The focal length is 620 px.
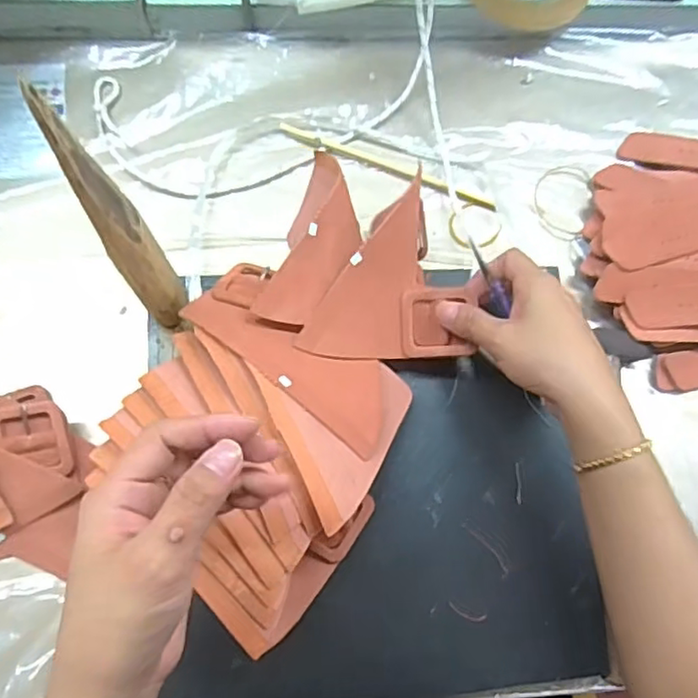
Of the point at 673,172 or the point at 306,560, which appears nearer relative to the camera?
the point at 306,560

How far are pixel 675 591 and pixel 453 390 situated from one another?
195 millimetres

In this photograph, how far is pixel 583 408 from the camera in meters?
0.342

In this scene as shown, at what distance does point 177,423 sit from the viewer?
274mm

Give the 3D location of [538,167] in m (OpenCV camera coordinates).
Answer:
(0.156, -0.140, 0.518)

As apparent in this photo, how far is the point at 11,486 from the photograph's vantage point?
416 millimetres

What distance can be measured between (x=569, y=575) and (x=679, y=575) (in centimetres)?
9.9

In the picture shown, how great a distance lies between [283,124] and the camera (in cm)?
52.5

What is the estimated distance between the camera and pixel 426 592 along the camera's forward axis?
0.401 meters

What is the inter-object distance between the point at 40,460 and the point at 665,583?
40.3 centimetres

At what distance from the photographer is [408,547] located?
0.409 metres

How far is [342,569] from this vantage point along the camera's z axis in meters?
0.402

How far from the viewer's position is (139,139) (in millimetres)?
527

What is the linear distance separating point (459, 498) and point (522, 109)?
335 millimetres

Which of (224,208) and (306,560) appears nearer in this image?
(306,560)

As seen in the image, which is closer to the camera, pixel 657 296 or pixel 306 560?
pixel 306 560

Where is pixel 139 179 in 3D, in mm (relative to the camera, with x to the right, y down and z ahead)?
(-158, -123, 510)

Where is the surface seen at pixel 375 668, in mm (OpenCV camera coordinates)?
(18, 217, 386)

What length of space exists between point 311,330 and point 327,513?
12.3 cm

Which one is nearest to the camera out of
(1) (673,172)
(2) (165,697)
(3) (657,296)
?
(2) (165,697)

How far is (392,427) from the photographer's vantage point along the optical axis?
408mm

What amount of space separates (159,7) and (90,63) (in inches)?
2.79

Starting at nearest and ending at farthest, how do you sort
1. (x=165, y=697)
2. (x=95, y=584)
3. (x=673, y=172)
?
1. (x=95, y=584)
2. (x=165, y=697)
3. (x=673, y=172)
